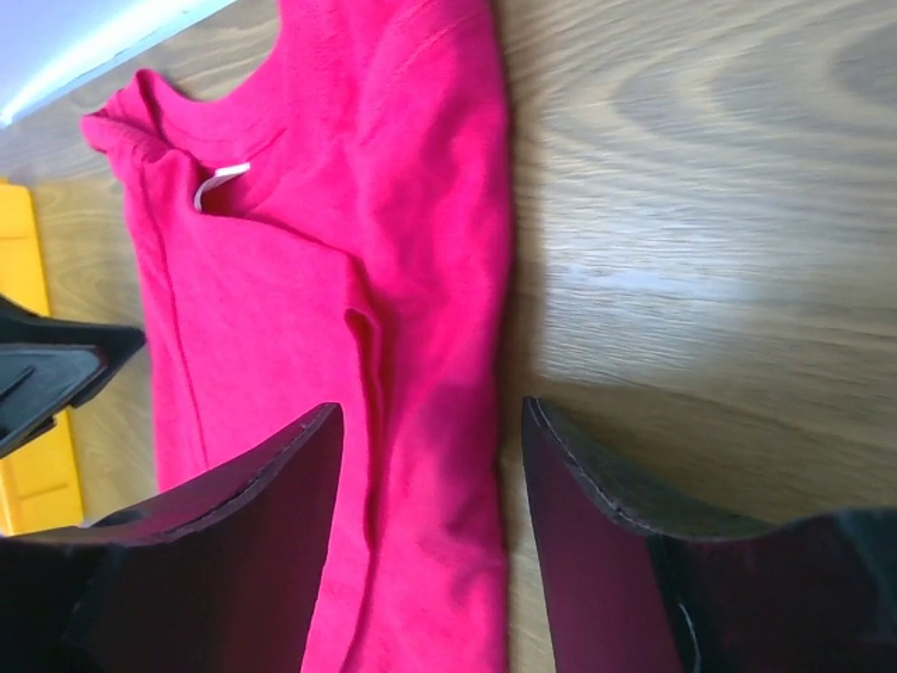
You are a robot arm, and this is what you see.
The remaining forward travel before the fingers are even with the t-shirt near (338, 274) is 2.1 inches.
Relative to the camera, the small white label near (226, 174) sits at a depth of 9.2 inches.
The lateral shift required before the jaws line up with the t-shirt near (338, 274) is 1.2 inches to the left.
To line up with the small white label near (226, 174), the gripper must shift left.
